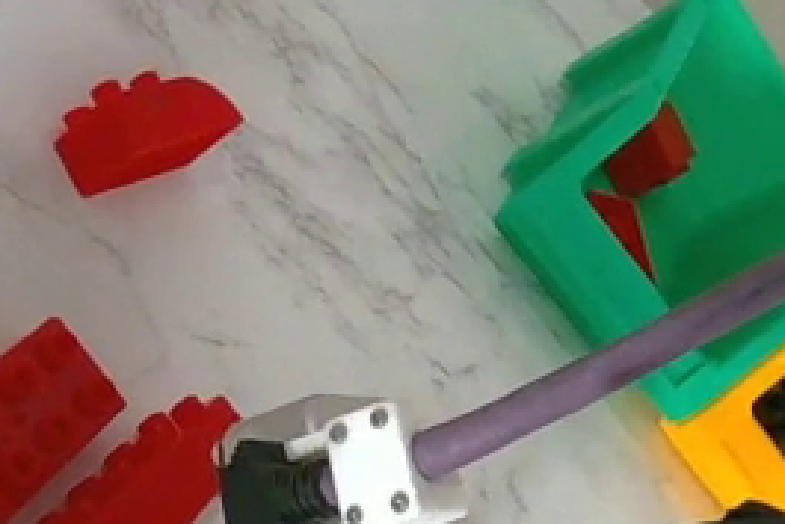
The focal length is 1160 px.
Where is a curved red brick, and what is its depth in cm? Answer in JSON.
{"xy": [146, 134], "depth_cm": 33.4}
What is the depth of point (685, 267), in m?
0.57
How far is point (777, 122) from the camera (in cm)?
55.7
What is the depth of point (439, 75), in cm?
50.0
